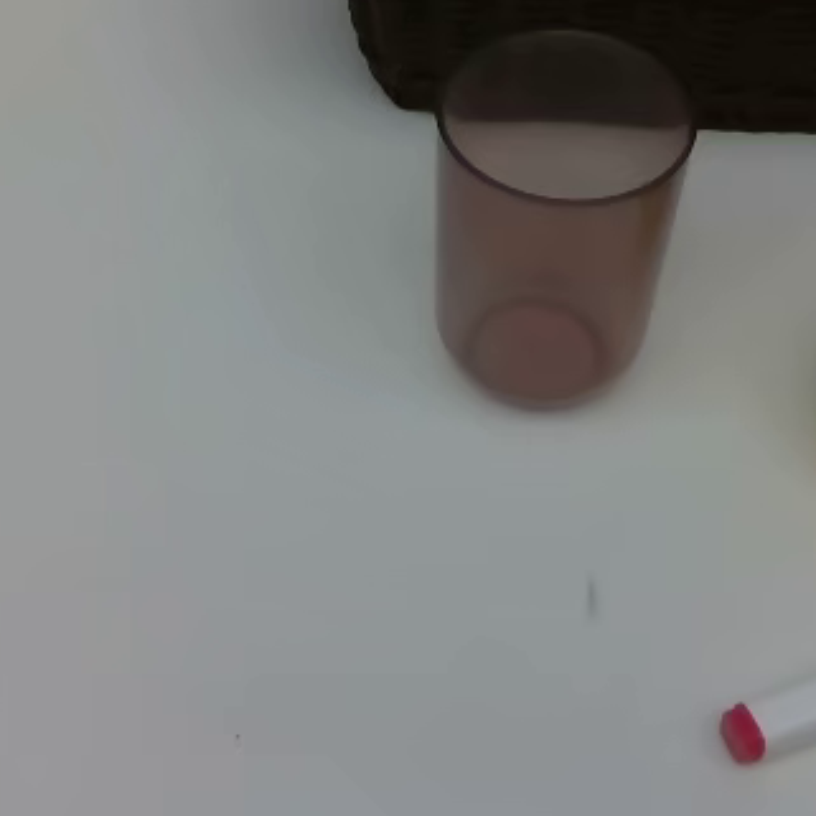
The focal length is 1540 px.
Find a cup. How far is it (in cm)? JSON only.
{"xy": [568, 130], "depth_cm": 39.8}
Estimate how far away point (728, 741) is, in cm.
38.6
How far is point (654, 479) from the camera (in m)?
0.442
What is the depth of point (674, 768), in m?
0.385
